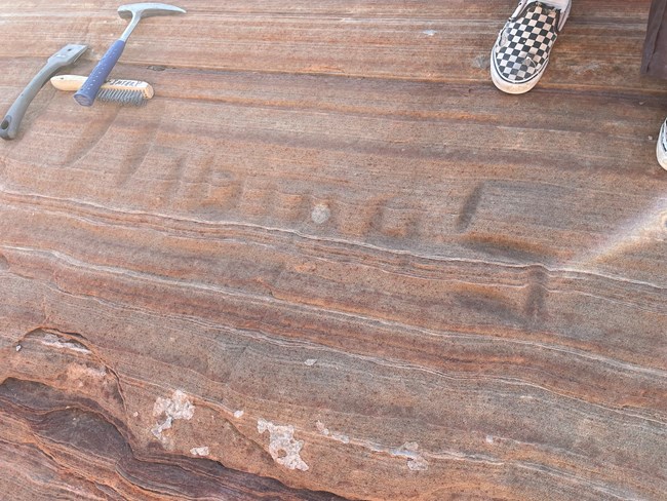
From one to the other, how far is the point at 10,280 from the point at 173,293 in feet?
1.77

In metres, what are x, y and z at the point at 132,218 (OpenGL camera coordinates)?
(-0.58, 0.09, -1.50)

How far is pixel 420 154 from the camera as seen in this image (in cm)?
142

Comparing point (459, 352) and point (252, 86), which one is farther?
point (252, 86)

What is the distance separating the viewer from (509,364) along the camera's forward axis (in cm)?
112

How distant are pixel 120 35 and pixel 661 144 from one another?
1.85 metres

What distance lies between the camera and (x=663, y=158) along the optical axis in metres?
1.24

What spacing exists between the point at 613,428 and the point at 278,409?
69 centimetres

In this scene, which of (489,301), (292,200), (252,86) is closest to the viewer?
(489,301)

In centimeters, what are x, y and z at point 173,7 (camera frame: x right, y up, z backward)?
(-60, 92, -196)

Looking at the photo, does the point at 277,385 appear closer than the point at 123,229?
Yes

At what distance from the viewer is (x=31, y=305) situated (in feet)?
4.76

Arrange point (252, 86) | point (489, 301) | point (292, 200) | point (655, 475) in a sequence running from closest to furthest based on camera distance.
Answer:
point (655, 475) < point (489, 301) < point (292, 200) < point (252, 86)

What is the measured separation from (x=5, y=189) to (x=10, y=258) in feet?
0.92

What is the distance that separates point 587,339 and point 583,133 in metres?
0.56

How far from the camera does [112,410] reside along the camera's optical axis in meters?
1.30

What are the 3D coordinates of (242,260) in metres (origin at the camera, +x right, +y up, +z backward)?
(-0.24, -0.03, -1.37)

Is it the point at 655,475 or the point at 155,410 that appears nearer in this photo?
the point at 655,475

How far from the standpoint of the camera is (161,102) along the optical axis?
173 cm

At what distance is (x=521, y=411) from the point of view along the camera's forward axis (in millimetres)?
1072

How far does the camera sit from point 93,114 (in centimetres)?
176

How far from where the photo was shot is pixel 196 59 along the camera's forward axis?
1.82 m

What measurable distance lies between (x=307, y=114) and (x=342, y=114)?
0.11m
